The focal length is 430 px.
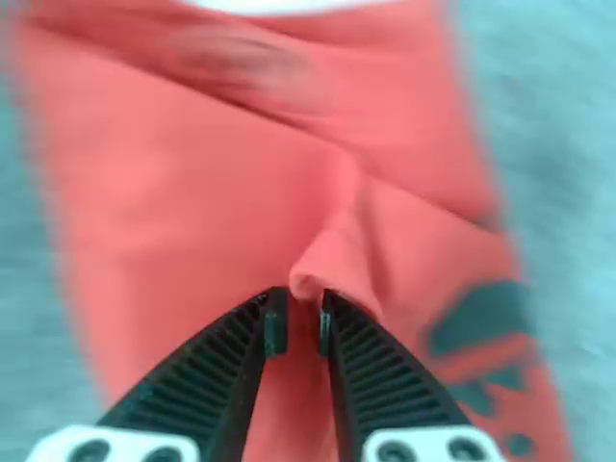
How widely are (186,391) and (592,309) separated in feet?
0.43

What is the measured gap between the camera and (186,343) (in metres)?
0.10

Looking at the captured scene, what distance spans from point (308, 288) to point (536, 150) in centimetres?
8.0

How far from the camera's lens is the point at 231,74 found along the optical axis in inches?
4.59

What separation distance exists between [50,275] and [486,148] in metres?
0.13

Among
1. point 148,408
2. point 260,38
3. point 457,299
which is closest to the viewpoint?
point 148,408

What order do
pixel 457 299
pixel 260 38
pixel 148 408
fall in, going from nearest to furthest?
pixel 148 408 < pixel 260 38 < pixel 457 299

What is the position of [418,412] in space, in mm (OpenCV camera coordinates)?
(19, 34, 83)

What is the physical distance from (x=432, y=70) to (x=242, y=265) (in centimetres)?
7.8

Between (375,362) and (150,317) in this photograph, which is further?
(150,317)

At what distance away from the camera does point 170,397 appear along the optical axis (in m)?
0.08

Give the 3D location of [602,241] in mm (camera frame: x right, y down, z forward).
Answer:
(91, 3, 140)

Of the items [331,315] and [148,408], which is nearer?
[148,408]

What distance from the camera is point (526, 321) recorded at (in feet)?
0.47

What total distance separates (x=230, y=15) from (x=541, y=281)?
0.12 metres

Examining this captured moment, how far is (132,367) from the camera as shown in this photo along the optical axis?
0.13 metres

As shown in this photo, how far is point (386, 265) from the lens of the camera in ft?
0.42

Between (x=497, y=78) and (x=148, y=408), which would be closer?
(x=148, y=408)

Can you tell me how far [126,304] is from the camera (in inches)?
4.92

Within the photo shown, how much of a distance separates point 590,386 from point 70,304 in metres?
0.17

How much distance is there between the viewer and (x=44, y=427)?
137 mm

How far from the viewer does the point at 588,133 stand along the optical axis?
0.428 feet

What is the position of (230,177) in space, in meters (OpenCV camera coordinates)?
(-0.025, -0.015, 0.122)
